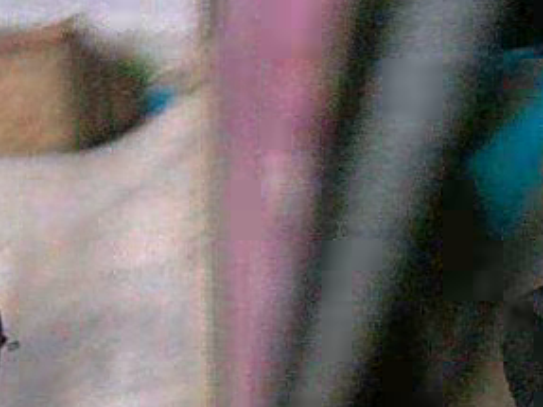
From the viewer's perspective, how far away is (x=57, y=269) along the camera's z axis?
978mm

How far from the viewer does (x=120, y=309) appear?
0.952 m

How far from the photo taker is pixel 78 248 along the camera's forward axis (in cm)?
100.4

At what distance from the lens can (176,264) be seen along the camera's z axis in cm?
100.9

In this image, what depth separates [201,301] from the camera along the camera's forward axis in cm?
97.2

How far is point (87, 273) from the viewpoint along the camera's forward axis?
3.217 feet

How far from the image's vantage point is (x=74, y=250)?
1.003 m

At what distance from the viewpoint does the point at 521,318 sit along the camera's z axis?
10.0 centimetres

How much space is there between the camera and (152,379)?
89.6 cm
